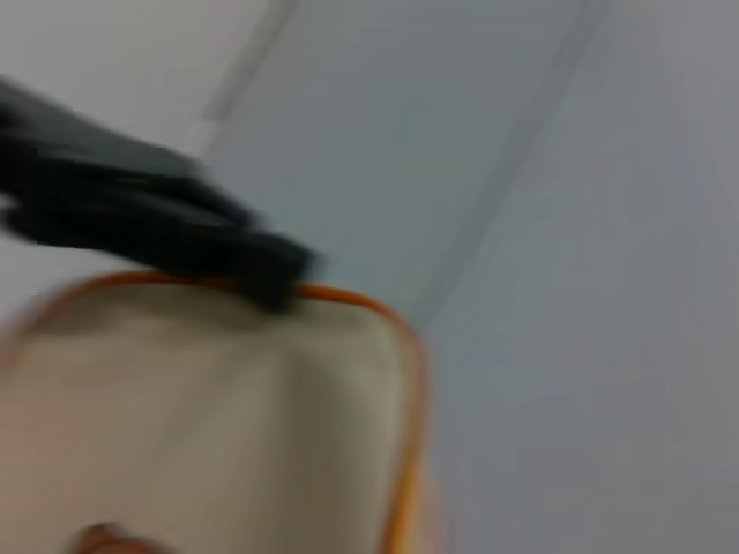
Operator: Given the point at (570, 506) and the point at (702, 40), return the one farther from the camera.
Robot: the point at (702, 40)
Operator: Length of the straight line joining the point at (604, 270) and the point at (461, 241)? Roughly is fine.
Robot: around 12 cm
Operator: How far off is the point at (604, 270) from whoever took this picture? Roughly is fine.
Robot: around 50 cm
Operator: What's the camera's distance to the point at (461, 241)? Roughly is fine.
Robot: around 57 cm
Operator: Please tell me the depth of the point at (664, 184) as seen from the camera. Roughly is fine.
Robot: around 50 cm
